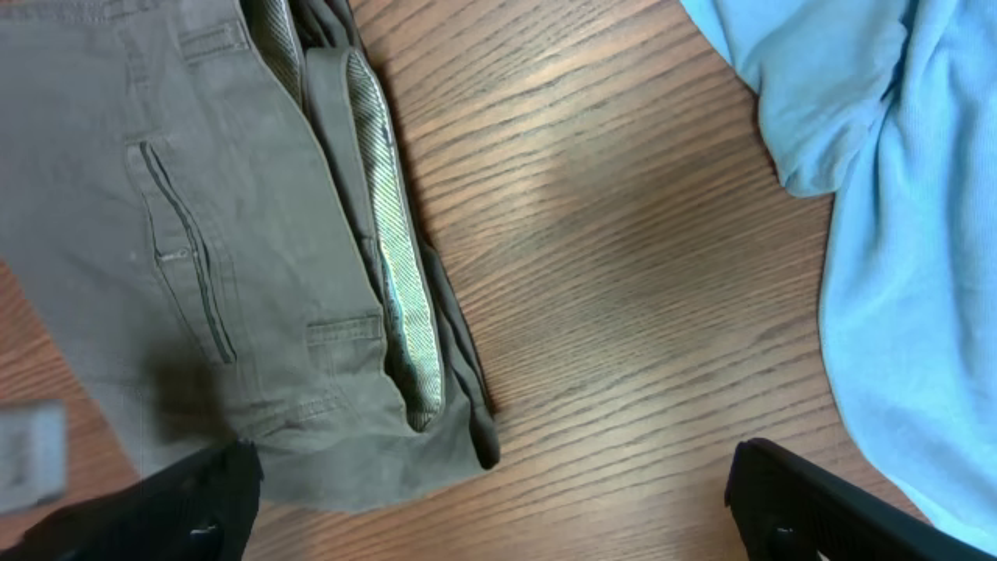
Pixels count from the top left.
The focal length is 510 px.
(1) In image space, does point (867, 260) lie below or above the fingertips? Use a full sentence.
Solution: In the photo, point (867, 260) is above the fingertips.
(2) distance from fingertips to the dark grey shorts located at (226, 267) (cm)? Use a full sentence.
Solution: Measured at the fingertips, my distance to the dark grey shorts is 26.0 cm.
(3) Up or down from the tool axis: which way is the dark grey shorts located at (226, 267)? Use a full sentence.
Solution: In the gripper frame, pointing straight at the dark grey shorts located at (226, 267) requires the gripper to move down.
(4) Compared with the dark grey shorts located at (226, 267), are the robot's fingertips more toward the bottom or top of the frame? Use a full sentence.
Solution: The robot's fingertips are nearer the bottom of the frame than the dark grey shorts located at (226, 267).
